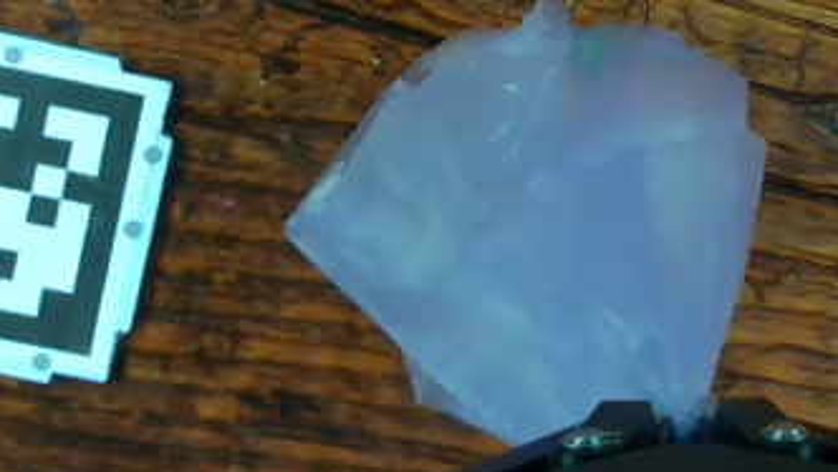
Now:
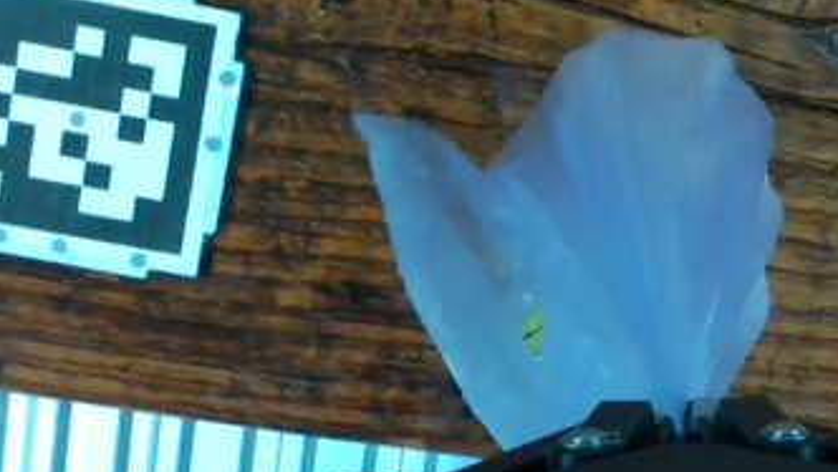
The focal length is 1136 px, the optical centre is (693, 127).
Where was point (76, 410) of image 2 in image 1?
out of view
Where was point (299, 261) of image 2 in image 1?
[224, 366]
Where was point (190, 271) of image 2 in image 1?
[100, 375]
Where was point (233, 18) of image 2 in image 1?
[163, 88]
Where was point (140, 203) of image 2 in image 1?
[47, 295]
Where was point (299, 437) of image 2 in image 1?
out of view
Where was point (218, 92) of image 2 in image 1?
[141, 169]
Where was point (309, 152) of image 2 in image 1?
[241, 240]
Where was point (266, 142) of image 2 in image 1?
[193, 228]
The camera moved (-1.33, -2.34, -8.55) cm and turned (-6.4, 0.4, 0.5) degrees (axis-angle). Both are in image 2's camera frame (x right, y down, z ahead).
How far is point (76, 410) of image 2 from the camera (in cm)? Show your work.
Match in image 1: out of view, so can't triangulate
Estimated depth ≈ 75.4 cm
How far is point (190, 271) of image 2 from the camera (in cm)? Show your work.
Match in image 1: (100, 375)
Lens distortion: small
Corrected for the turn = (100, 375) rotated by (6.4, -0.4, -0.5) degrees = (102, 250)
Parallax in x = 102 − 190 = -88 px
Pixels from centre = 102 − 693 = -591 px
Depth = (focal length × move right − pixels from centre × move ahead) / parallax = (1136 × (-1.33) − (-591) × (-8.55)) / (-88) = (-1510.88 − 5053.05) / (-88) = -6563.93 / (-88) = 74.6 cm
